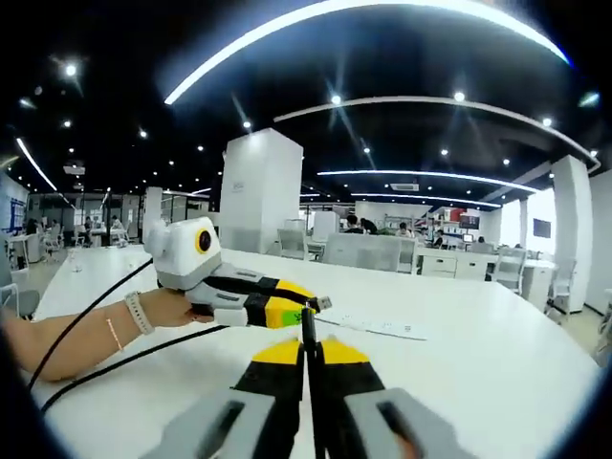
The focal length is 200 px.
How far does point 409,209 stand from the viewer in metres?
4.73

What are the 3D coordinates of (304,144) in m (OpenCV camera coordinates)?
(-0.086, -2.197, 4.075)

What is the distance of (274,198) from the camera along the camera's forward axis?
3057mm

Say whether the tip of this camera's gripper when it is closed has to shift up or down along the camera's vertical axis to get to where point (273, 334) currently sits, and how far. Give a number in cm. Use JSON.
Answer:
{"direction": "down", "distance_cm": 9.9}

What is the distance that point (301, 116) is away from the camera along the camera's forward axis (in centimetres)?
299.5

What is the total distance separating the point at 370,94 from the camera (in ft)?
7.18

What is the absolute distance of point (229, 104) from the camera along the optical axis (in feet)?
8.20

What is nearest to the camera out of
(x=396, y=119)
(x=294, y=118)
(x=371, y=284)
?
(x=371, y=284)

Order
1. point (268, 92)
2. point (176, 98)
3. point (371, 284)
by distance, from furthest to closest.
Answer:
1. point (268, 92)
2. point (176, 98)
3. point (371, 284)

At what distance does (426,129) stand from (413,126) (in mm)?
265

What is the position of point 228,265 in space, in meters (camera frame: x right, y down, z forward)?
(-0.100, 0.027, 0.237)

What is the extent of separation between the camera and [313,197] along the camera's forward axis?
5.49m

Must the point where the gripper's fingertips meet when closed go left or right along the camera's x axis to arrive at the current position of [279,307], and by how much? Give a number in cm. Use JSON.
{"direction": "left", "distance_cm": 3.8}

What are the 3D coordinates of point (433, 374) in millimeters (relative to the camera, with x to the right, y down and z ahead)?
(169, 176, 191)

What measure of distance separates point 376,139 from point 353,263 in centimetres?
342.9

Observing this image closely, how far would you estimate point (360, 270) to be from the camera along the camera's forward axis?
901 mm

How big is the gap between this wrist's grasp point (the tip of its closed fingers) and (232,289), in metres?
0.13

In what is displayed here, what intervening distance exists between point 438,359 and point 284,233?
2489 millimetres

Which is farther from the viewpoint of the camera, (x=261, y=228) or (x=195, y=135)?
(x=195, y=135)

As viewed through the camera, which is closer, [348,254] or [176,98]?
[348,254]

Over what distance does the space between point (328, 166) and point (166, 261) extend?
17.777ft

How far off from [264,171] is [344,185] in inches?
127.02

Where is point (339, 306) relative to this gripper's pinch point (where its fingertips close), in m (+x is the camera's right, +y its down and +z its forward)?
(0.063, 0.093, 0.331)

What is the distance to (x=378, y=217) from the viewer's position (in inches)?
198.86

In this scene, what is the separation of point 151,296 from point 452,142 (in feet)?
14.51

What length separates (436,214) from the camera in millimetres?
4759

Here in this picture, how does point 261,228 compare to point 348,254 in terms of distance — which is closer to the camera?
point 348,254
